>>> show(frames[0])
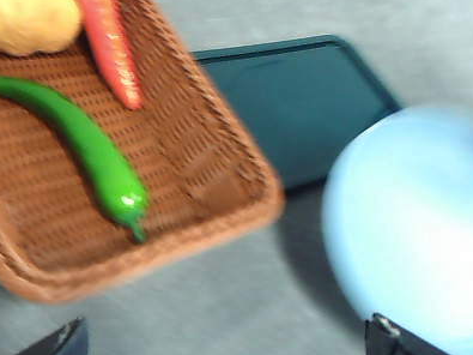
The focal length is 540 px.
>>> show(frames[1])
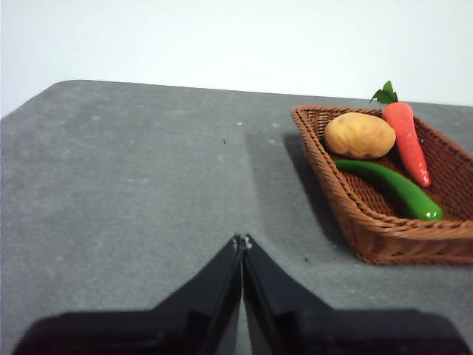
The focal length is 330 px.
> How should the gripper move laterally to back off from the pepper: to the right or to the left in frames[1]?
Left
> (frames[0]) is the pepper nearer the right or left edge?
Left
